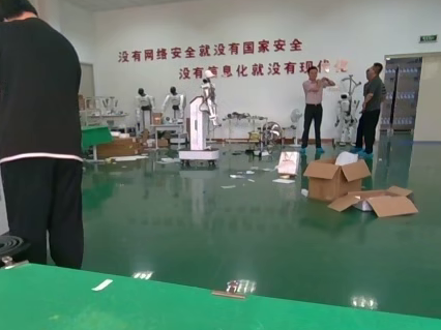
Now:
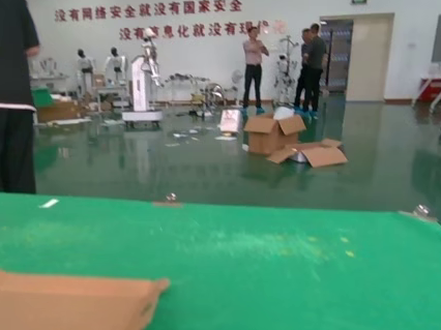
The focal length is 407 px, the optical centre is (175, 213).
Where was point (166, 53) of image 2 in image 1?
[224, 91]
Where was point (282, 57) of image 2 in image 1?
[343, 96]
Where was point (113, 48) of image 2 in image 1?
[172, 87]
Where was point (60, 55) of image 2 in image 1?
[121, 93]
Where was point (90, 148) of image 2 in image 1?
[146, 185]
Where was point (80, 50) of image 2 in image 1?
[140, 89]
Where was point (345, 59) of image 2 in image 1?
[412, 97]
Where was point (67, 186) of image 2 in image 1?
[122, 224]
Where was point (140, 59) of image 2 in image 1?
[198, 99]
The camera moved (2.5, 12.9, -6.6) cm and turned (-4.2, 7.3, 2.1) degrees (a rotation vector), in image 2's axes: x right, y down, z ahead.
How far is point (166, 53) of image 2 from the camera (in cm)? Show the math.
Match in image 1: (224, 91)
Lens distortion: small
Without the rotation = (224, 91) rotated by (4.2, -7.3, -2.1) degrees = (167, 58)
Parallax in y = 58 - 53 = 5 px, too small to triangulate
Depth ≈ 685.8 cm
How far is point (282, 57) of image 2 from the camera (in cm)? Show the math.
Match in image 1: (343, 96)
Lens distortion: small
Without the rotation = (343, 96) rotated by (4.2, -7.3, -2.1) degrees = (283, 64)
Parallax in y = 64 - 57 = 7 px, too small to triangulate
Depth ≈ 658.2 cm
